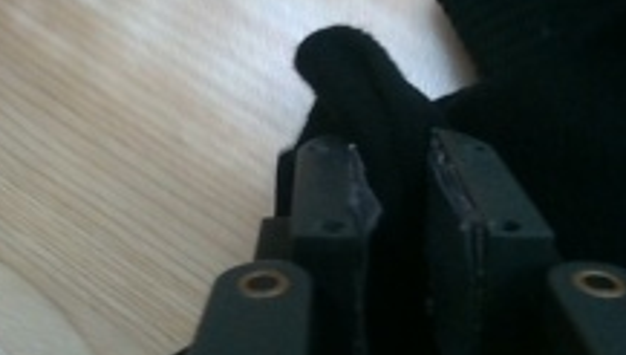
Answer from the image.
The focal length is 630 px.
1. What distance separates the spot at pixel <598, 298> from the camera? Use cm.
6.7 centimeters
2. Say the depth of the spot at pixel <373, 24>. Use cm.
13.5 centimeters
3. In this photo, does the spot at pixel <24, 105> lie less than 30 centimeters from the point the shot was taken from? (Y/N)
Y
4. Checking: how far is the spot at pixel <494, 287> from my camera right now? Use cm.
7.5 centimeters
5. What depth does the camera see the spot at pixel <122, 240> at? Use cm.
13.8 centimeters
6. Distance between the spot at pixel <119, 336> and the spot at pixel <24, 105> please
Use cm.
5.7 centimeters
